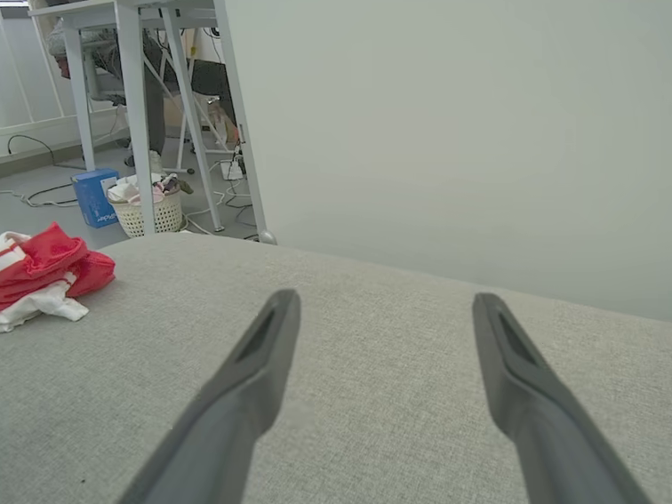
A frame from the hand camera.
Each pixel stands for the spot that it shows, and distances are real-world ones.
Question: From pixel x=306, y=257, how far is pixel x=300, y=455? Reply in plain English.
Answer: It comes to 293 mm.

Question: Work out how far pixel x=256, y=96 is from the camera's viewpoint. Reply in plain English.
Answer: About 774 mm from the camera.

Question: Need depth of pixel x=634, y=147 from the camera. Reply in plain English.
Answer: Its depth is about 468 mm.

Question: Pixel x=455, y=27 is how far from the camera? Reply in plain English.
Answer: Roughly 531 mm.

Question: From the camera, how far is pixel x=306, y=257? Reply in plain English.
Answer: 522 mm or so.

